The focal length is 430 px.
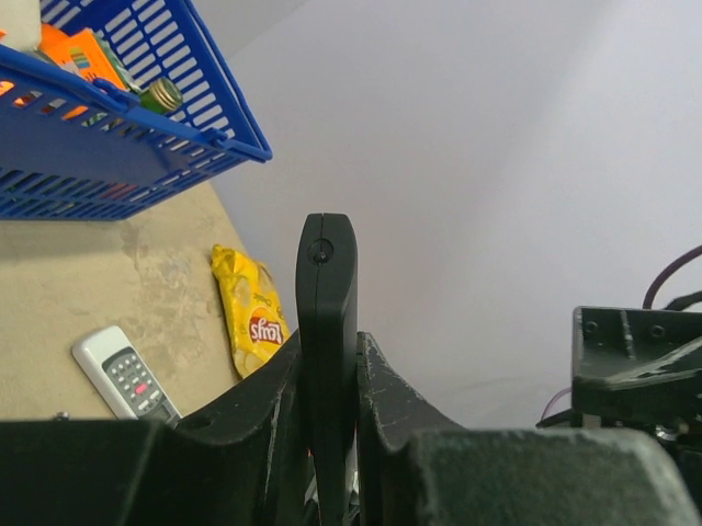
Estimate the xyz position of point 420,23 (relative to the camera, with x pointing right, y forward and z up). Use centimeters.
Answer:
(11.2, 75.6, 43.4)

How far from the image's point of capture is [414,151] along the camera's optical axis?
778mm

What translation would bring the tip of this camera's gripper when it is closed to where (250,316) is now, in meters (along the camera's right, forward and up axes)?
(-0.157, 0.511, -0.052)

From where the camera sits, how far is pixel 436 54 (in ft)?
2.479

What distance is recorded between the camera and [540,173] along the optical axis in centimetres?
73.9

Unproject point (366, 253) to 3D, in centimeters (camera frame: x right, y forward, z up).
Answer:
(1.7, 81.1, 2.4)

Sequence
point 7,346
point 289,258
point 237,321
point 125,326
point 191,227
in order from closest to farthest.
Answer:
point 7,346 → point 125,326 → point 237,321 → point 191,227 → point 289,258

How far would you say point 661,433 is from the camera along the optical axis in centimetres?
22.1

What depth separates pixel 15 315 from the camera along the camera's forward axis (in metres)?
0.356

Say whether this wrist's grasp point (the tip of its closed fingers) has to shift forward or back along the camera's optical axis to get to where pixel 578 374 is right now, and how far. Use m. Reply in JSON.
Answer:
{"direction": "forward", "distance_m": 0.022}

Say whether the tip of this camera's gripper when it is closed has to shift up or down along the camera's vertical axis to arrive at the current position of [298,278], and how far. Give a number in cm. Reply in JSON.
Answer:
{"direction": "up", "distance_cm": 2.2}

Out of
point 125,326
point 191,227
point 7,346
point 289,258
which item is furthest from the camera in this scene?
point 289,258

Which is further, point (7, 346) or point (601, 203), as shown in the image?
point (601, 203)

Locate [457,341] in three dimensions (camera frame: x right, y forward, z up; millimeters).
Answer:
(185, 792, -139)

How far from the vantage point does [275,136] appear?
826mm

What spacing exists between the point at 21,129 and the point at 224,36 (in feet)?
1.963

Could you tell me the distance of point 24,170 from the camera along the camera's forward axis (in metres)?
0.314

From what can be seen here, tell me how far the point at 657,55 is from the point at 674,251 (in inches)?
12.67

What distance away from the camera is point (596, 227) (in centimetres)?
72.9

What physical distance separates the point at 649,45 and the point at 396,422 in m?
0.865

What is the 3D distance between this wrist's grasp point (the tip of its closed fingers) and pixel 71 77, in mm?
210

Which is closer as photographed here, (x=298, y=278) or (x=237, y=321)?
(x=298, y=278)

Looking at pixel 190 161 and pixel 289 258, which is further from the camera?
pixel 289 258

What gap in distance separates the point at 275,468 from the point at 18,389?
0.366 m

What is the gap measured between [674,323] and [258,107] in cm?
78.5

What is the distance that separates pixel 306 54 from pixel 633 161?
1.998ft

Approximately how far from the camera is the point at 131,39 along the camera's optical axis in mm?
516
